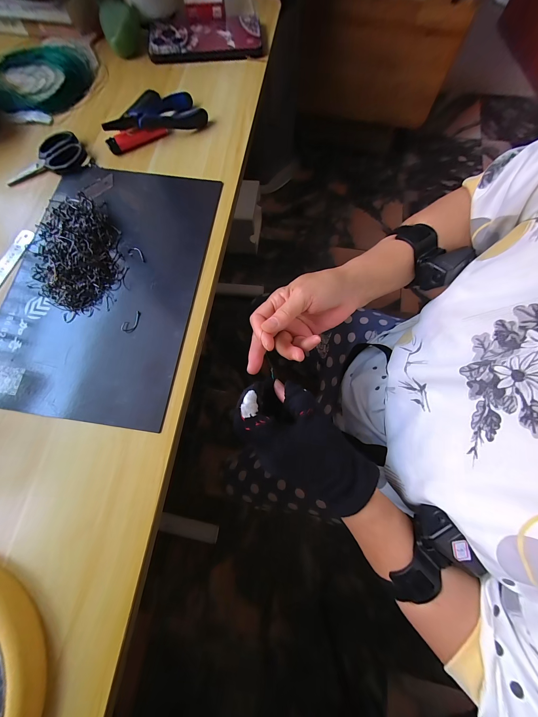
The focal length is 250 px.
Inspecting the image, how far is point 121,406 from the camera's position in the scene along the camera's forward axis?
234 mm

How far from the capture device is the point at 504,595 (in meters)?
0.210

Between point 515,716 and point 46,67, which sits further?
point 46,67

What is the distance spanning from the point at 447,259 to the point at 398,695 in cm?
126.6

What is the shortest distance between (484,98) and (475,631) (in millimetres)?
2658

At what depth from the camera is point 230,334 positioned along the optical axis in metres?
1.119

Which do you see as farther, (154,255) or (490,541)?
(154,255)

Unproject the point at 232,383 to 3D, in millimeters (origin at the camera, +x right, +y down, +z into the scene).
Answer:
(-162, 112, 1080)

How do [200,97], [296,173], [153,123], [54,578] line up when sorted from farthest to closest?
[296,173] > [200,97] > [153,123] > [54,578]

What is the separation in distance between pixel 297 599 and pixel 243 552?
24.7cm

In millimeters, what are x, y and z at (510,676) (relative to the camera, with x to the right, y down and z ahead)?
(184, 244, 186)

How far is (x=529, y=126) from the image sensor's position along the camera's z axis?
1.514 m

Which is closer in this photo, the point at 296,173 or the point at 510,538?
the point at 510,538

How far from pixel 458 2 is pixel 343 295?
1.465 meters

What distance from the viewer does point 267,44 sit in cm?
36.9

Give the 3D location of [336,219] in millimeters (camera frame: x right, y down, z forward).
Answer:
(346, -714, 1270)

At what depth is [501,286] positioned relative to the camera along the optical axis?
21.6cm

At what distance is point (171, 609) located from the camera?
85.9 centimetres

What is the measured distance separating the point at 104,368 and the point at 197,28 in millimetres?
526

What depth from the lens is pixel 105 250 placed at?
27.1cm

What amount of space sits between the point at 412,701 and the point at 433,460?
112.6 cm

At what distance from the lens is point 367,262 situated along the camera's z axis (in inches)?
11.73

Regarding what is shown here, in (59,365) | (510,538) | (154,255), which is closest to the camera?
(510,538)
